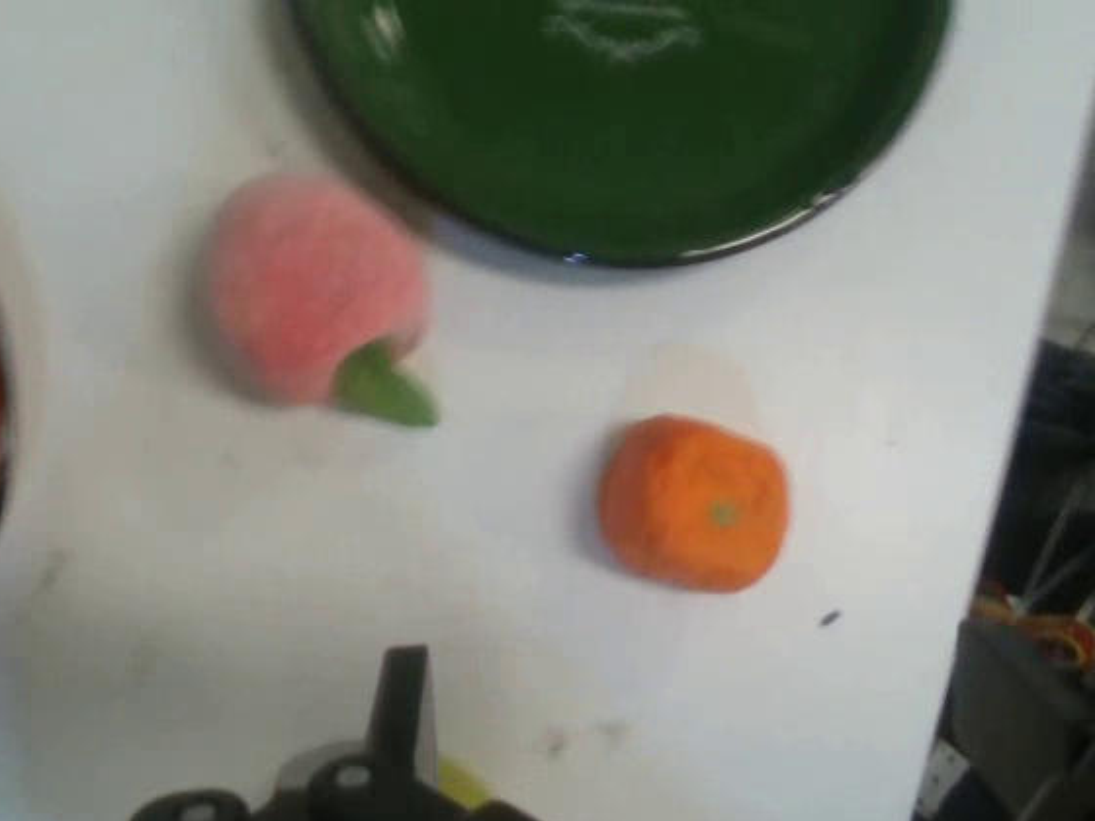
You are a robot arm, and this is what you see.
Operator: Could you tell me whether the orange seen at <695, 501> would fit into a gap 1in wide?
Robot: no
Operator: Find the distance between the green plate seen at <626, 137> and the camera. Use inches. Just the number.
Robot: 16.3
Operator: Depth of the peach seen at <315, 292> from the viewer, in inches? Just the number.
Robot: 13.7
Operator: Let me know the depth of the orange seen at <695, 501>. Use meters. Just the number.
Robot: 0.359
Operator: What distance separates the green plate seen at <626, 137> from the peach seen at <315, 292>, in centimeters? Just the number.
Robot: 13.6
